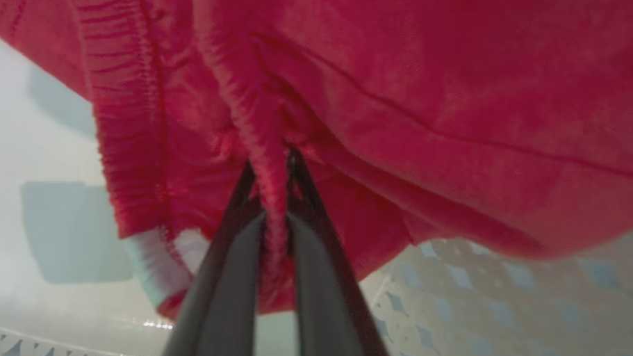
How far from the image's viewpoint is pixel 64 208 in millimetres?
124

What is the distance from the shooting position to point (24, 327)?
11.9cm

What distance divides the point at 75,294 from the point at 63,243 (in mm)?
23

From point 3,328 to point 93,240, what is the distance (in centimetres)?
4.2

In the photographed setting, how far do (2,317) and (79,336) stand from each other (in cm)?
2.9

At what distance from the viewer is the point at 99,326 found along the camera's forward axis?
137 mm

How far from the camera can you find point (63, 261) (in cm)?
13.1

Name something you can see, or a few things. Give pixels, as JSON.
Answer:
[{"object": "clothing", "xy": [376, 37]}]

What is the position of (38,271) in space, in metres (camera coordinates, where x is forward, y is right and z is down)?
(0.126, -0.112, 0.039)

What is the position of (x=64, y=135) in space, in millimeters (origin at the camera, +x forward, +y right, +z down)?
(113, -93, -15)

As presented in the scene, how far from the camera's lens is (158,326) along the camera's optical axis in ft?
0.480

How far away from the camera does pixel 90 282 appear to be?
0.137 m

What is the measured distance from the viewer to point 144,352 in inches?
5.47

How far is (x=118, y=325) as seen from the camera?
0.140m
